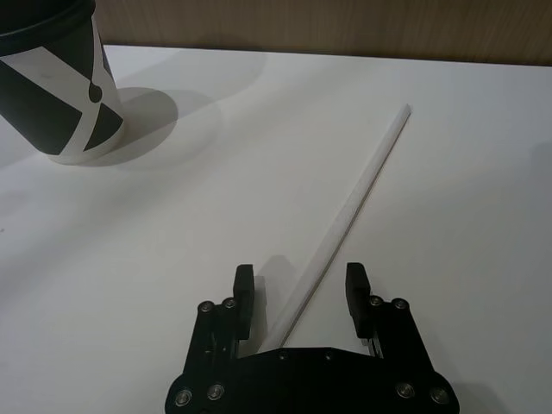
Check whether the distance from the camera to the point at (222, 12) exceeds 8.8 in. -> yep
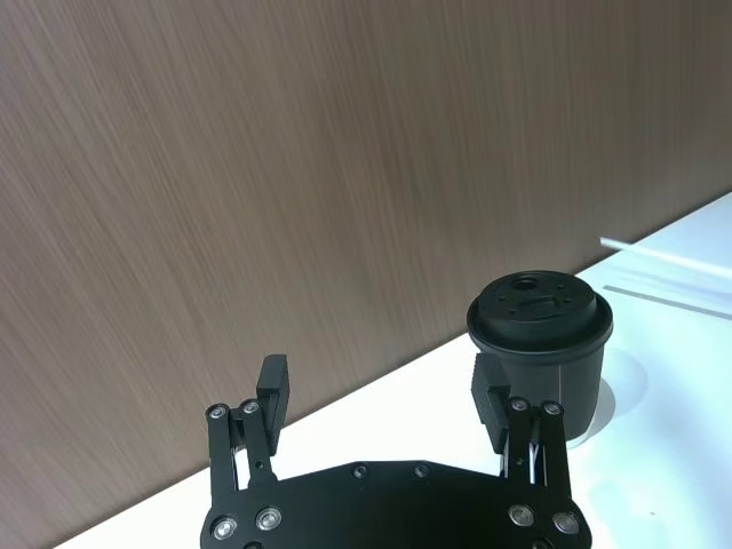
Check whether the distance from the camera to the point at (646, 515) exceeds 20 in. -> nope
